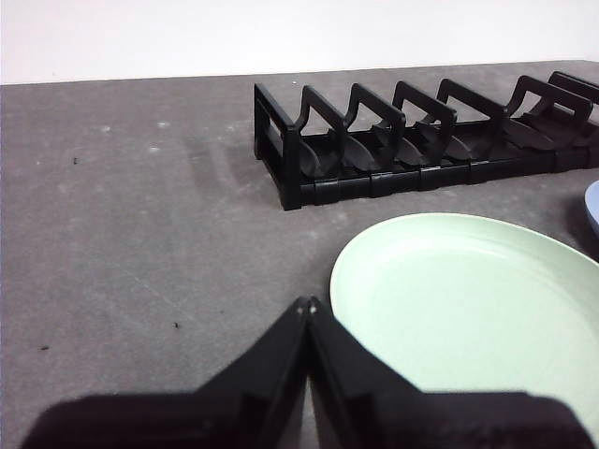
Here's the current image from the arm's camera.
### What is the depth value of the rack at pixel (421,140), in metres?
0.485

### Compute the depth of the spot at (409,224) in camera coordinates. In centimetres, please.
33.4

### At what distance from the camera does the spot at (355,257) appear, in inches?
11.9

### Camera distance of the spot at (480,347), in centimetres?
26.1

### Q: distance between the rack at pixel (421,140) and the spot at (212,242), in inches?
10.9

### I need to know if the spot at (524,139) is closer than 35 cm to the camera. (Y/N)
N

